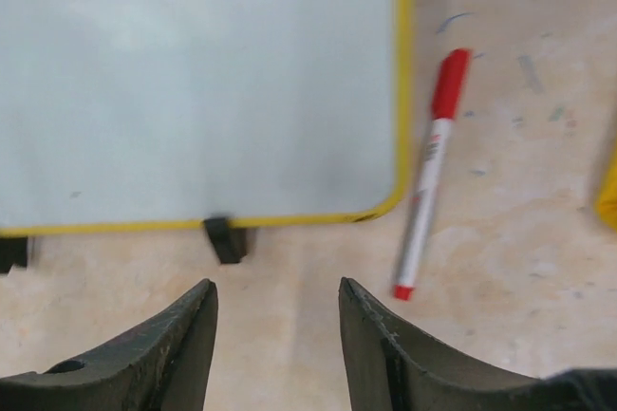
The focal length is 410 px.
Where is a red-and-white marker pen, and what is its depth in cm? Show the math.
Location: (428, 180)
Edge pixels: (399, 299), (458, 50)
Span in the image = sqrt((458 - 399)^2 + (299 - 50)^2) = 256 px
Real span ≈ 14.0 cm
Distance = focal length * real span / span in the image = 410 * 14.0 / 256 = 22.4 cm
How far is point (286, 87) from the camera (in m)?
0.16
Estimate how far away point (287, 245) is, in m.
0.24
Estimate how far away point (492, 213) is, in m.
0.22
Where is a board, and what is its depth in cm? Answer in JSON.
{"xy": [144, 104], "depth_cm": 17.5}
